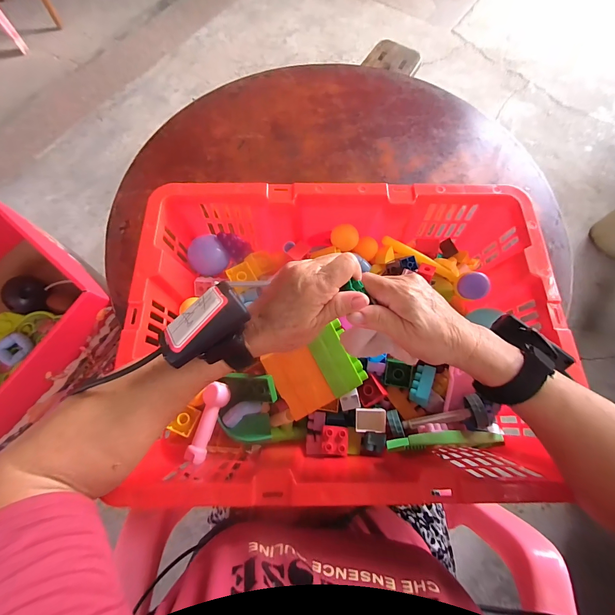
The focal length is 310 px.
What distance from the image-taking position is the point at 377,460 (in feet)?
1.19

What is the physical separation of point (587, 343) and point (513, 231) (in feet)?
2.94

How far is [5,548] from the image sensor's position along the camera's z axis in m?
0.18

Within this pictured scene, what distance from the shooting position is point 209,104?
2.105 feet

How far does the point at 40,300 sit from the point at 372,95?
2.588ft

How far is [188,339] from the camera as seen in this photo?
22.9 centimetres

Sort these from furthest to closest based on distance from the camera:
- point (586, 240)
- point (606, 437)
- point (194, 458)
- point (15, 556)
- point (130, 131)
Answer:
point (130, 131)
point (586, 240)
point (194, 458)
point (606, 437)
point (15, 556)

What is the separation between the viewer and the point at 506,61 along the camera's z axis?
4.705 ft

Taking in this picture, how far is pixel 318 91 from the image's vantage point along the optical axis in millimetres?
672

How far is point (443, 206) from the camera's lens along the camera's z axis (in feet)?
1.35

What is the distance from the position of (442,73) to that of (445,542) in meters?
1.78

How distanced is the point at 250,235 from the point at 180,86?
4.270 ft

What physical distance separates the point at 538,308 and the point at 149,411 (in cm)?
41.3

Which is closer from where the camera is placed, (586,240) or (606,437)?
(606,437)

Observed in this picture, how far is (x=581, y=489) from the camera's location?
0.855 ft

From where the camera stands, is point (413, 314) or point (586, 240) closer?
point (413, 314)

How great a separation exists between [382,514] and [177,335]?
0.38m

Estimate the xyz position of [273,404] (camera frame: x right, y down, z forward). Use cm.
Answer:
(-4.5, 12.7, 40.8)

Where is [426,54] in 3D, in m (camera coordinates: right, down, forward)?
(0.559, -1.192, 1.463)

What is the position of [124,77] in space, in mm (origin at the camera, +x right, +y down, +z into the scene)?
(-801, -1007, 1357)

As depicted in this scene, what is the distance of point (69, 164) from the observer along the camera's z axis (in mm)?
1214

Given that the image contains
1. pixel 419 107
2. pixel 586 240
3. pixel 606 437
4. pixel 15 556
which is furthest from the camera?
pixel 586 240

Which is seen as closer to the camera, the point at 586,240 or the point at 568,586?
the point at 568,586
